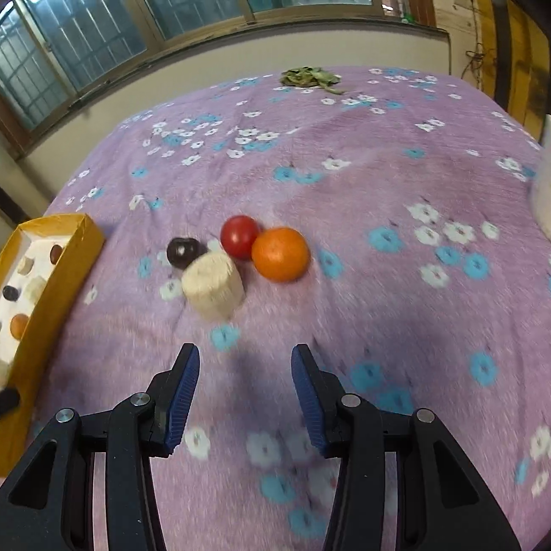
the orange fruit near (280, 253) grip opening (centimetres): 3.6
viewer distance to the purple floral cloth (centimetres): 13.1
the orange fruit near (280, 253) depth (centimetres): 15.0
